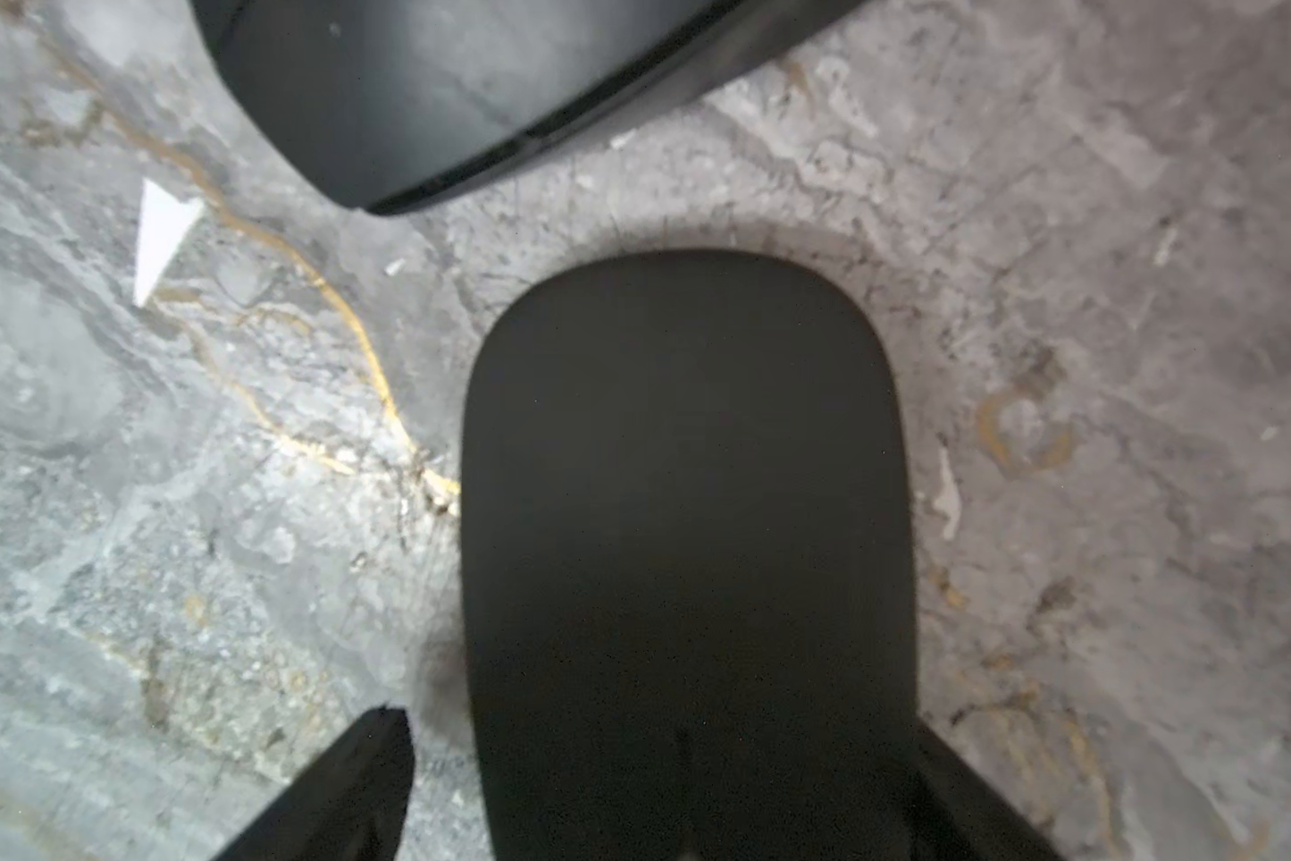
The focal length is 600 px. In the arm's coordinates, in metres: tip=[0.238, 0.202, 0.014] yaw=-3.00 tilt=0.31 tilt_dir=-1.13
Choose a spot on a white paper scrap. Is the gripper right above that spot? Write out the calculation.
White paper scrap: pixel (157, 233)
Spot straight below the gripper: (646, 738)
Error right in the image: about -0.077 m
Error up in the image: about 0.073 m
Image right, in the arm's axes = (cos(yaw), sin(yaw)) = (cos(-3.00), sin(-3.00)) = (-0.990, -0.141)
Image up, in the arm's axes = (-sin(yaw), cos(yaw)) = (0.141, -0.990)
Move = error right * image right + error up * image up = -0.077 * (-0.990, -0.141) + 0.073 * (0.141, -0.990) = (0.087, -0.061) m
Goal = tip + move = (0.238, 0.202) + (0.087, -0.061) = (0.325, 0.141) m
Length of the move = sqrt(0.087^2 + (-0.061)^2) = 0.106 m
Lined up (within 0.02 m)? 0.106 >= 0.02, so no
